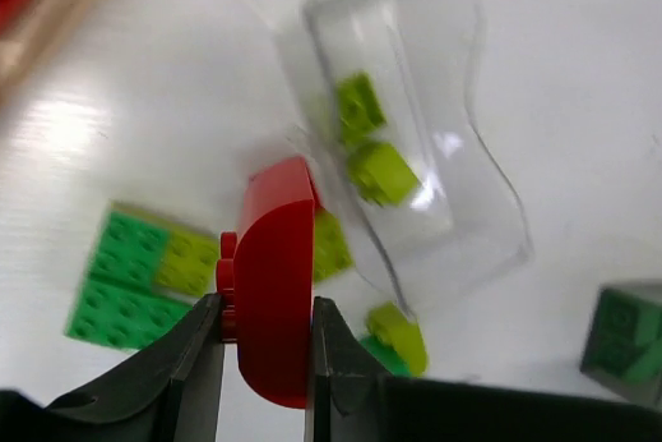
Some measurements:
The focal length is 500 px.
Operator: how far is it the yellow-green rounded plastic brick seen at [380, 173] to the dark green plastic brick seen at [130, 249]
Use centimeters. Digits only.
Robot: 13.4
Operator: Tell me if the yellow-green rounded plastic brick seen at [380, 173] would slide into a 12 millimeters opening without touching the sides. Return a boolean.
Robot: false
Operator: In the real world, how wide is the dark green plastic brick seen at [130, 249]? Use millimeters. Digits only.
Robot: 31
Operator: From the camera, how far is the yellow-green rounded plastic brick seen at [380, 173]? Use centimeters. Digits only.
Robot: 26.4
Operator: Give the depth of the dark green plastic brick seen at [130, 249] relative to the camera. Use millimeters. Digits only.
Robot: 245
